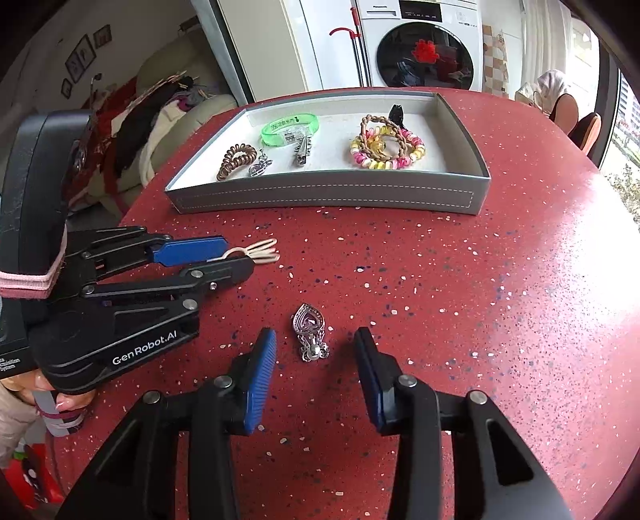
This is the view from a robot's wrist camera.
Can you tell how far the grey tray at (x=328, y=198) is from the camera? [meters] 0.180 meters
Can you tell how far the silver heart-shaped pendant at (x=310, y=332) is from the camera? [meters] 0.133 meters
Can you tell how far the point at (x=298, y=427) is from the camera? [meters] 0.108 meters
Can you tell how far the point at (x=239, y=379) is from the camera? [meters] 0.081 meters
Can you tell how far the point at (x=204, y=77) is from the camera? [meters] 0.945 meters
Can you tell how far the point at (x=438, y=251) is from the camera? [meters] 0.147 meters
